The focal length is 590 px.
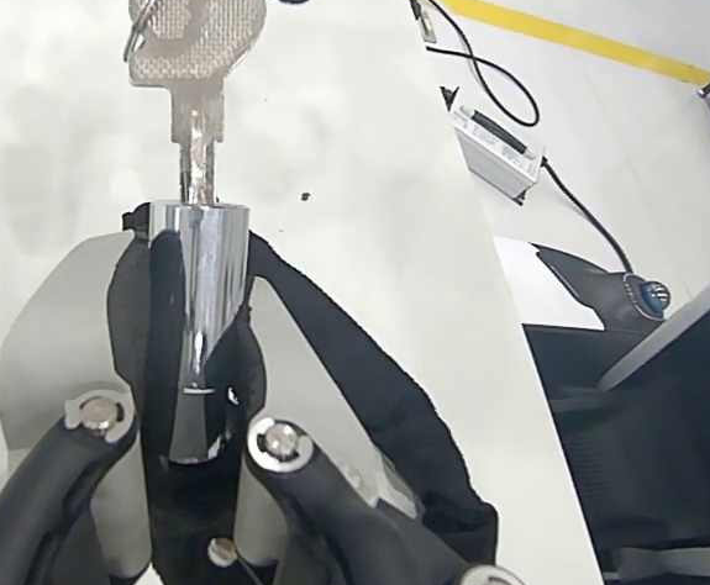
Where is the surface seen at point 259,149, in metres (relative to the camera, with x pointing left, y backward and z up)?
(0.048, -0.303, 0.073)

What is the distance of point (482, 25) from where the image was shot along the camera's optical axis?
178.1 centimetres

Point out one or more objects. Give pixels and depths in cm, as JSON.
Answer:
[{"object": "lock", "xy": [203, 323], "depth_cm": 10.4}, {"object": "key", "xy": [198, 27], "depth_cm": 10.5}]

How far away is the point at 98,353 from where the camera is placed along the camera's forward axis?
0.079 m

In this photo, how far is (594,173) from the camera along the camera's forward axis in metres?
1.702

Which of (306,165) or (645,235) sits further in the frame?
(645,235)

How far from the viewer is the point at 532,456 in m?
0.310

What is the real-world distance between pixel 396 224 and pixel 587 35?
6.619 ft

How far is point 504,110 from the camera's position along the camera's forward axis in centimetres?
161.9

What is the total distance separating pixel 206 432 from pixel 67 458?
3.9cm

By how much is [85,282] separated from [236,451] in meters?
0.043

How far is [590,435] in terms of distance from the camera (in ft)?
2.383

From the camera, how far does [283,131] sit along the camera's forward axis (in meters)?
0.318

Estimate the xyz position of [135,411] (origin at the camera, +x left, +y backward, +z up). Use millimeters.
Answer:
(29, -77, -16)

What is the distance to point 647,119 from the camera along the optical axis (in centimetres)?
197.4

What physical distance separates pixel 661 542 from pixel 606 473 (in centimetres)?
8.1

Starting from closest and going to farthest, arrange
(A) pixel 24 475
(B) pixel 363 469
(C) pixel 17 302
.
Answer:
1. (A) pixel 24 475
2. (B) pixel 363 469
3. (C) pixel 17 302

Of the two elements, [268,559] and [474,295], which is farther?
[474,295]
